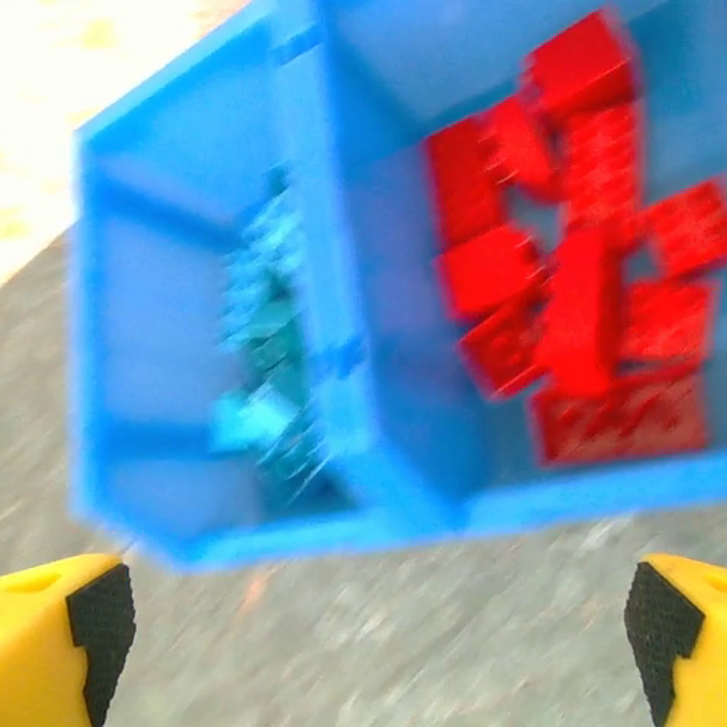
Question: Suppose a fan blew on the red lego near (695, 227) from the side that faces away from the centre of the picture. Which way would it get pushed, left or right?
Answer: Left.

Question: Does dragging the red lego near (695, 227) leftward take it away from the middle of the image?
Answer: No.

